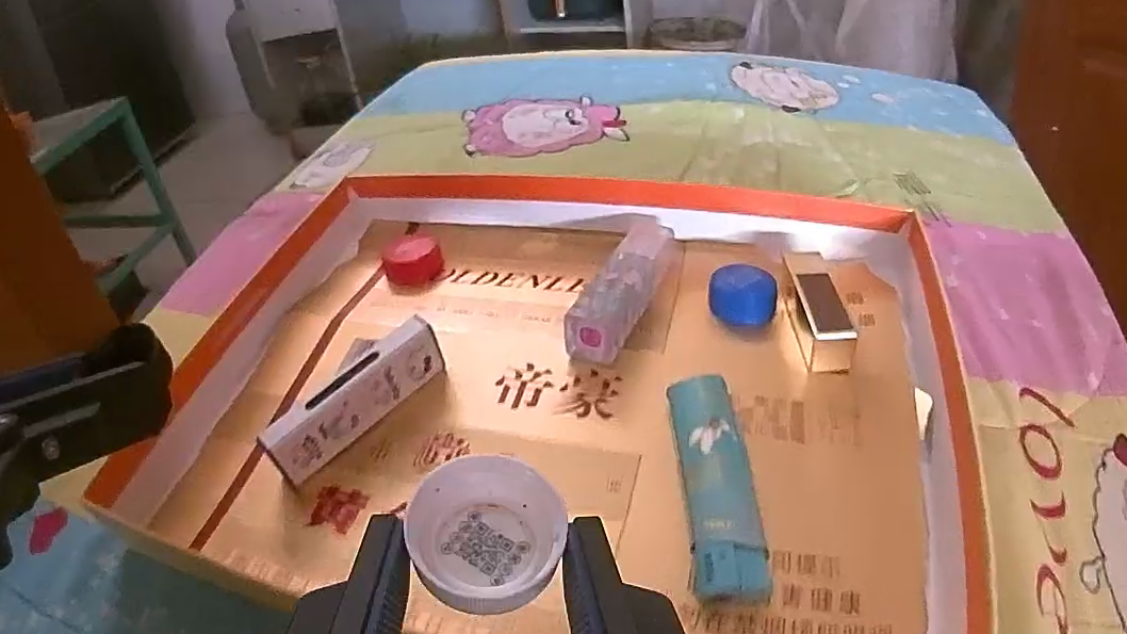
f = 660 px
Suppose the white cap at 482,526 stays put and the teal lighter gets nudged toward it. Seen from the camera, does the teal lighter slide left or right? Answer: left
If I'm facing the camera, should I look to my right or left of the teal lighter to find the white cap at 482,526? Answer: right
